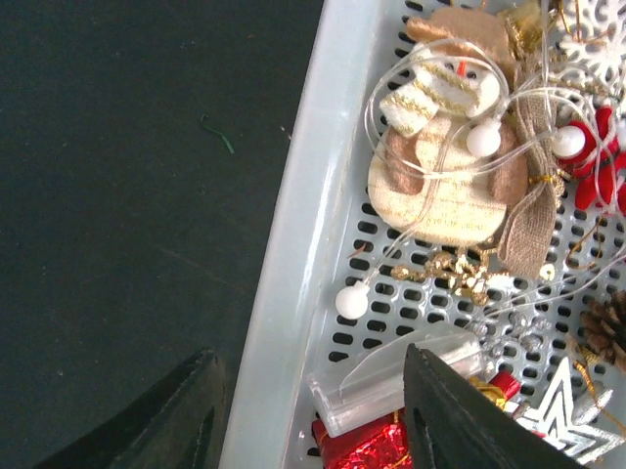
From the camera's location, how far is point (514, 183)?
0.637 ft

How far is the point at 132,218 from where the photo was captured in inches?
7.04

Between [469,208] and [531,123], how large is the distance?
0.06 m

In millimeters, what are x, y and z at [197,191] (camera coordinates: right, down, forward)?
(-57, -22, 185)

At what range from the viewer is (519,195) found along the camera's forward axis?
195 millimetres

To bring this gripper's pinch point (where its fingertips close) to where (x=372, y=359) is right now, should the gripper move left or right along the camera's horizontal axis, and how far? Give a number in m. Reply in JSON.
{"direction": "right", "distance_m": 0.027}

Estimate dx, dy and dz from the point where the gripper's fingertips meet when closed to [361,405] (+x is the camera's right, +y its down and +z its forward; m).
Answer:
(0.020, 0.041, 0.073)

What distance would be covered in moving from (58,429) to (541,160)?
0.26 metres

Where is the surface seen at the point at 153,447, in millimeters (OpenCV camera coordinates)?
(-22, 29, 52)

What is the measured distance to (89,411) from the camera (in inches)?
6.79

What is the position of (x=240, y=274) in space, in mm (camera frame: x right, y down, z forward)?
(-36, 18, 189)

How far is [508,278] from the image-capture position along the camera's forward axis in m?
0.21

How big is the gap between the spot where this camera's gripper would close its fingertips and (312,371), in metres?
0.09

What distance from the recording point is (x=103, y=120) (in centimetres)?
17.7

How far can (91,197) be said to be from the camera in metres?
0.17

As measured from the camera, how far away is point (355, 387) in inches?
6.85

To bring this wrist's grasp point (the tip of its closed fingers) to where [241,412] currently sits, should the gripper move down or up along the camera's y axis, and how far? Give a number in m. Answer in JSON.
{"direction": "down", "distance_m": 0.034}

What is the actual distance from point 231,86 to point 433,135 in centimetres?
10.2

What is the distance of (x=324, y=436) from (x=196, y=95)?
17.1 centimetres

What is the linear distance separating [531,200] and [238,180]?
0.15 m

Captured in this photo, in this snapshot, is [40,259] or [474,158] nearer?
[40,259]

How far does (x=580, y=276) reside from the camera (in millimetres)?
227

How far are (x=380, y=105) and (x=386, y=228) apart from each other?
0.196 feet
